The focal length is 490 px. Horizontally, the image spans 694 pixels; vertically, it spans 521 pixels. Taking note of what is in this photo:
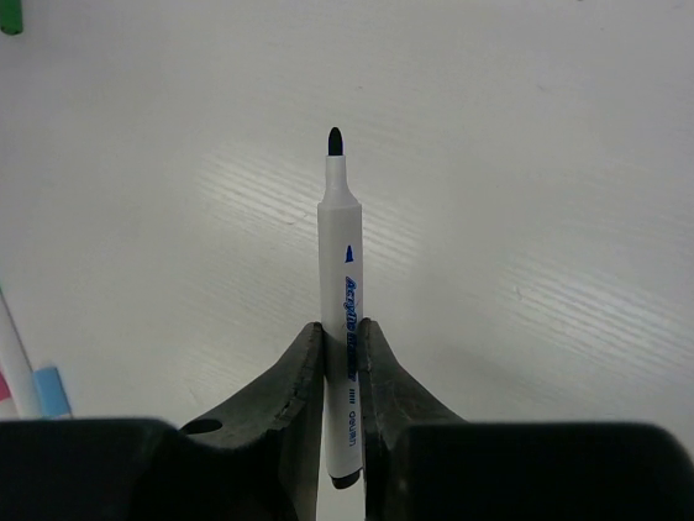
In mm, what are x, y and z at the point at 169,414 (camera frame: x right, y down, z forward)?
(-100, 87, 276)

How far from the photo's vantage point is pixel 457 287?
248 mm

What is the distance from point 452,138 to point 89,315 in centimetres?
23.2

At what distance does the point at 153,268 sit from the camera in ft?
0.93

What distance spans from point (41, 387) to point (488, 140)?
292 millimetres

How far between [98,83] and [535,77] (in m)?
0.26

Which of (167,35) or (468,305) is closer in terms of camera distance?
(468,305)

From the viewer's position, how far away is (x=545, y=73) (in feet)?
0.81

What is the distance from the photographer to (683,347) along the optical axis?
22.4 centimetres

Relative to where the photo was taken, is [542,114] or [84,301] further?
[84,301]

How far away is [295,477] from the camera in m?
0.08

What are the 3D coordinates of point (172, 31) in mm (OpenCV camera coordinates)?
(-104, -136, 294)

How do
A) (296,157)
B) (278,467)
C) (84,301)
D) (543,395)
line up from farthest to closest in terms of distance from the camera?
(84,301)
(296,157)
(543,395)
(278,467)

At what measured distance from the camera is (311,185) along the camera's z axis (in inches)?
10.56

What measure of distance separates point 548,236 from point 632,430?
22.3 cm

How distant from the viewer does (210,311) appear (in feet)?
0.90

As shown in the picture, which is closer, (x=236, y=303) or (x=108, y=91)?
(x=236, y=303)

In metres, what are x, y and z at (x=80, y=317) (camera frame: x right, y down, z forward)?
(-0.159, 0.034, 0.293)

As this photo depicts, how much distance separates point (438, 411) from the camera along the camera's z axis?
0.265ft

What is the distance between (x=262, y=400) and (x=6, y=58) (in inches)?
13.51

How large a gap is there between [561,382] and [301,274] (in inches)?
5.62

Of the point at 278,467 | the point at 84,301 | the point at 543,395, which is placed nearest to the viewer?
the point at 278,467

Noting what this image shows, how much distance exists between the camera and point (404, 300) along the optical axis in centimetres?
25.3
